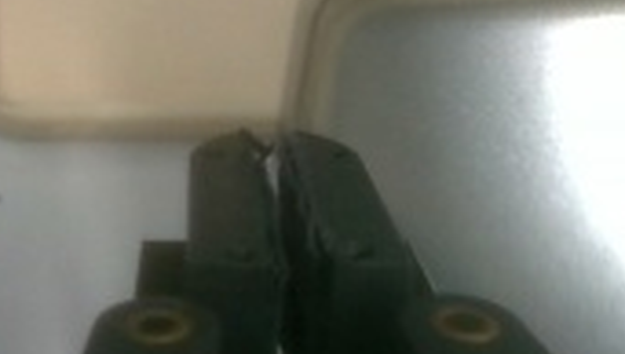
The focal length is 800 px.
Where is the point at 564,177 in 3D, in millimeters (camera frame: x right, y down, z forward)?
(32, 0, 107)

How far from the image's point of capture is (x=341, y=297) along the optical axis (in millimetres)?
74

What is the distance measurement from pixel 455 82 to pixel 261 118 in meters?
0.07

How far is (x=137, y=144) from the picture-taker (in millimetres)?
167

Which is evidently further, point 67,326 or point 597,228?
point 67,326

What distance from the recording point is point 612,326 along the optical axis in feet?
0.36

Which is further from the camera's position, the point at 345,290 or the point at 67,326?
the point at 67,326

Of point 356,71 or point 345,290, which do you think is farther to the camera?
point 356,71

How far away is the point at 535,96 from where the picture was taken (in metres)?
0.11

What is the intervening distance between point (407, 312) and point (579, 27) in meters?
0.05

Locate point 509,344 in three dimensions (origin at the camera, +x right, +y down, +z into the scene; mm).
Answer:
(16, 14, 69)

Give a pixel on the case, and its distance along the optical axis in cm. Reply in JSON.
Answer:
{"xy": [466, 169], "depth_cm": 11.1}

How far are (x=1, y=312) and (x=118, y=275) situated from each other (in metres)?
0.02

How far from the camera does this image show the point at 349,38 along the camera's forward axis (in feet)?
0.37

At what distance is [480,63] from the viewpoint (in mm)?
109

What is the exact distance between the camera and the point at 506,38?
108 mm

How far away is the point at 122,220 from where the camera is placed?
160 millimetres
